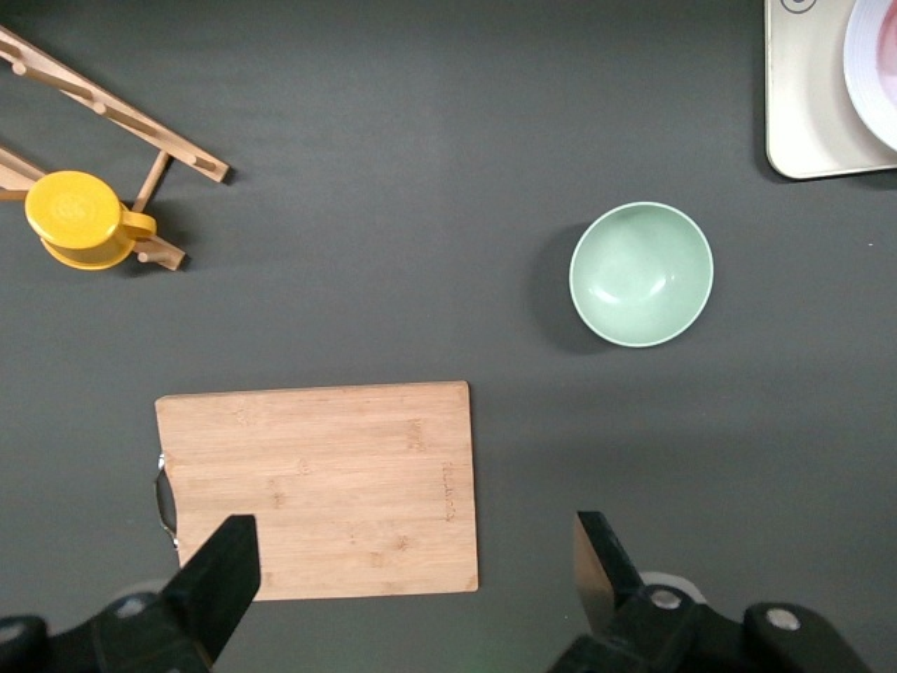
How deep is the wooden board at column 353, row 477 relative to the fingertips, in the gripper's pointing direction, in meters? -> 0.409
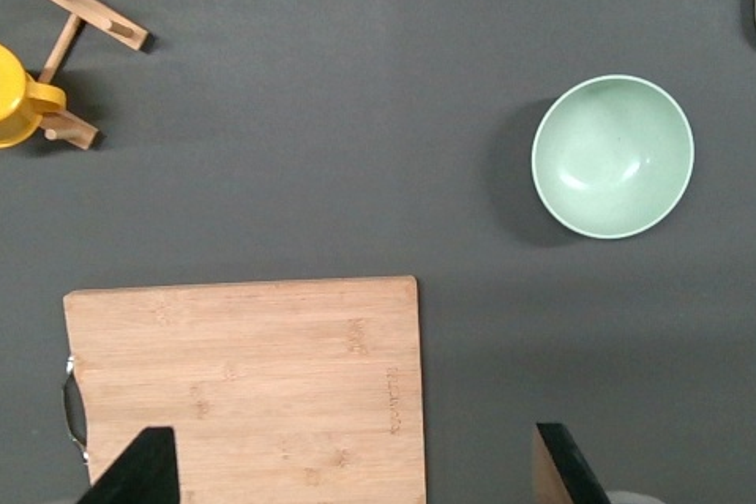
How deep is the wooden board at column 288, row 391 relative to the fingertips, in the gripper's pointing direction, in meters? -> 0.409
